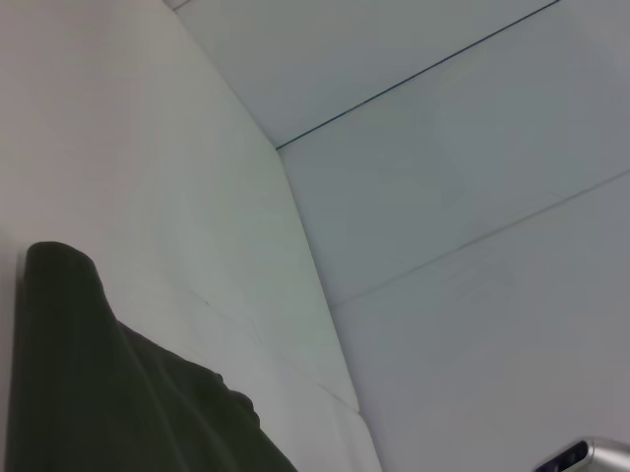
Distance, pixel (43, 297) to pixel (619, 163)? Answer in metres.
approx. 0.868 m

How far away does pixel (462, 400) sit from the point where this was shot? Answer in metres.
approx. 0.861 m

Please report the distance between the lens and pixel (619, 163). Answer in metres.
approx. 0.913 m

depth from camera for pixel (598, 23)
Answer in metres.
approx. 1.031 m

